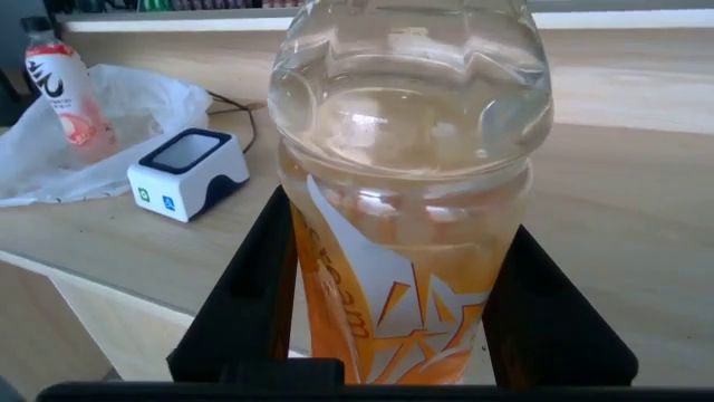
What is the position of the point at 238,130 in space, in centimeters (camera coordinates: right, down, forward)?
(-21.0, -12.8, 65.4)

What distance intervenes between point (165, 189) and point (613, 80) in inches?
23.24

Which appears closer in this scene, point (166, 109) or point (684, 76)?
point (684, 76)

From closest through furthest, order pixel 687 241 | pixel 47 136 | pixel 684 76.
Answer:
pixel 687 241 < pixel 684 76 < pixel 47 136

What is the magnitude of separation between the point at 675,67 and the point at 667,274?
308 millimetres

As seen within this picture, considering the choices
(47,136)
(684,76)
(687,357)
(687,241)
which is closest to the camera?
(687,357)

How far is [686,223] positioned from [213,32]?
0.806 metres

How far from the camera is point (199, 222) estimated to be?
437 millimetres

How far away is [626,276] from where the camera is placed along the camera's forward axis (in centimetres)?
31.9

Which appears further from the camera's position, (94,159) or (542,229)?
(94,159)

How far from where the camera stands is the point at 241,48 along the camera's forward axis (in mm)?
733

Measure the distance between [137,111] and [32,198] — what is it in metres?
0.243

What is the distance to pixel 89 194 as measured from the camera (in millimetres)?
478

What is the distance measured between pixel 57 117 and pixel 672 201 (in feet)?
2.805

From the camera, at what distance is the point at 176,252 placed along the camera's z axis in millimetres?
396

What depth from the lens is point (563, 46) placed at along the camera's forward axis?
1.651ft

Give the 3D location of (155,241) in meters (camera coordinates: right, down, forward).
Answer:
(-0.227, 0.045, 0.415)

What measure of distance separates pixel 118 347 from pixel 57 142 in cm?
36.3

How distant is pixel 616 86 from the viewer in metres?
0.502

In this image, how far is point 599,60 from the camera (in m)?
0.494

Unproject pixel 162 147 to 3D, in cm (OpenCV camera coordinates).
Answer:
(-24.6, -6.9, 46.5)

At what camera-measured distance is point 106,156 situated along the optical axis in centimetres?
59.0

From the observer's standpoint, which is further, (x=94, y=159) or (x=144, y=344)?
(x=94, y=159)
